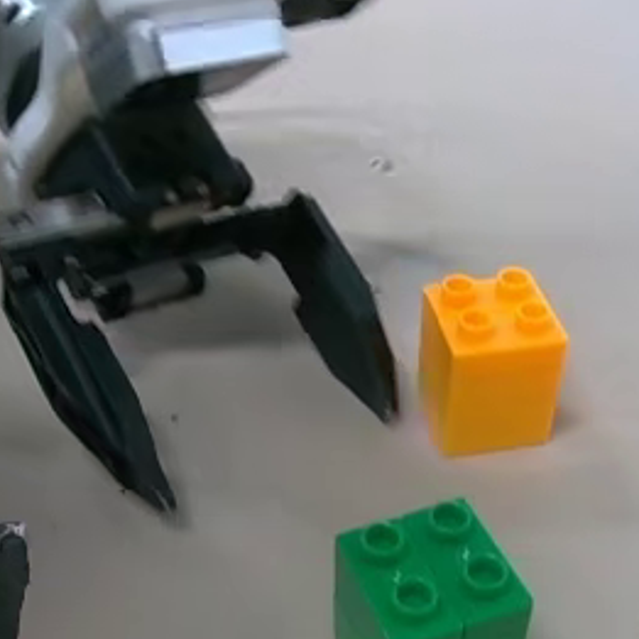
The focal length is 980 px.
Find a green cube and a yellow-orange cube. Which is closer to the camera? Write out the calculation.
Green cube: at (432, 598), depth: about 19.4 cm
Yellow-orange cube: at (490, 358), depth: about 25.2 cm
Depths: 19.4 < 25.2
Closer: green cube
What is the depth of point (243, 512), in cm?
26.2
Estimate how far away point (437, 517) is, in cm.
20.8
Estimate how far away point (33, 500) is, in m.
0.267
